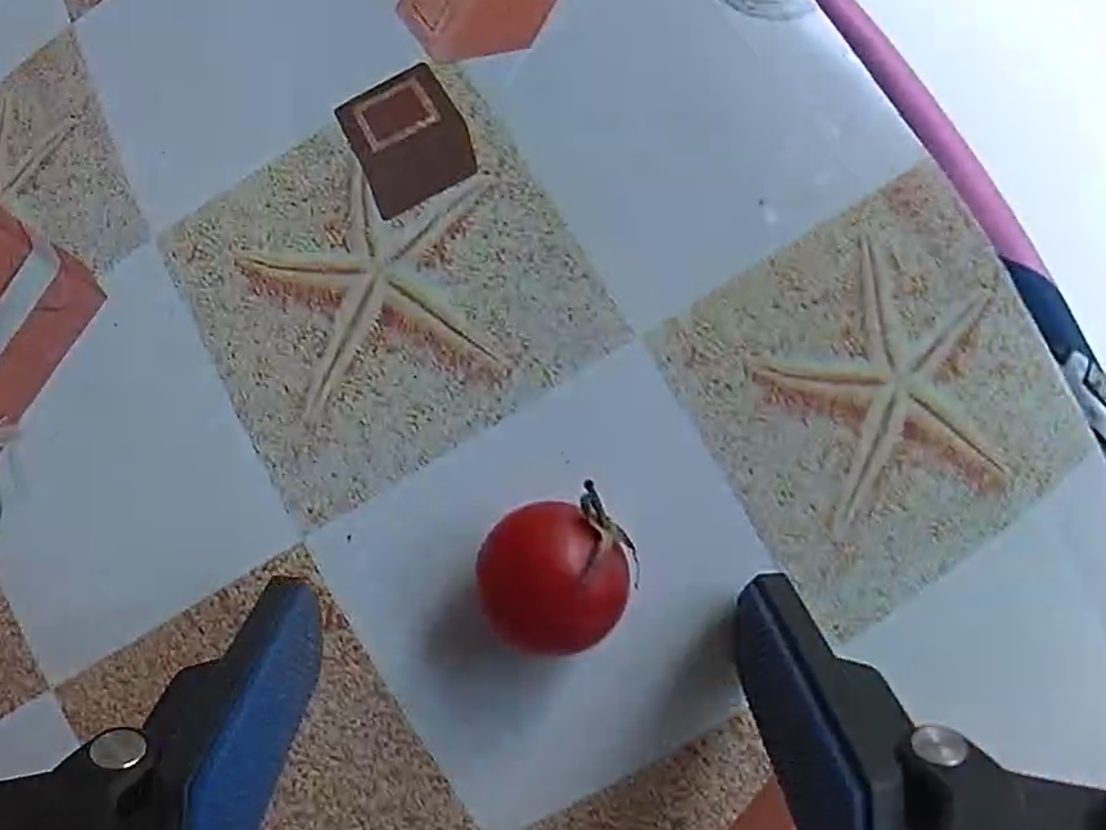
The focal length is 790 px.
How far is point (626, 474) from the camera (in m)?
0.13
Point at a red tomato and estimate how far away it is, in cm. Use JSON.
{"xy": [555, 578], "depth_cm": 10.8}
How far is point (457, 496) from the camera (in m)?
0.13
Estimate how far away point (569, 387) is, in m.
0.13
